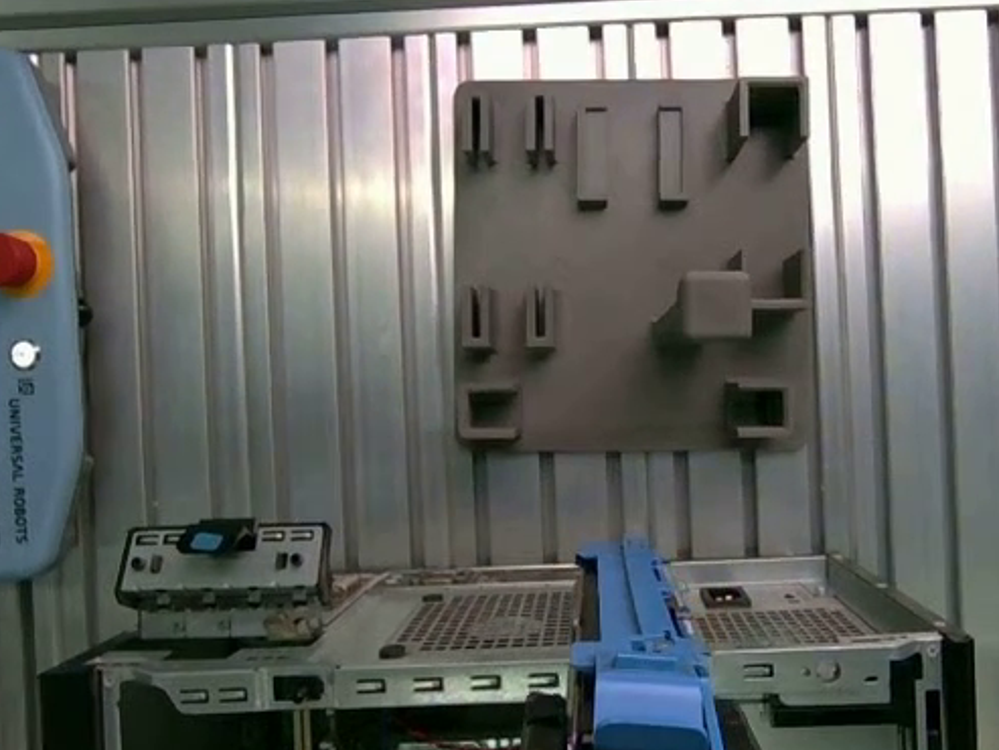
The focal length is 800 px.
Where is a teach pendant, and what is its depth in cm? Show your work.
Pixel: (1, 307)
Opposite edges: (11, 53), (11, 578)
Apparent size = 578 - 53 = 525 px
Actual size ≈ 28.9 cm
Distance = focal length · actual size / apparent size = 800 · 28.9 / 525 = 44.0 cm
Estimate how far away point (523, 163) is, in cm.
46.7
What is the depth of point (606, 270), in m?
0.466
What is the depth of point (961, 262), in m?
0.476
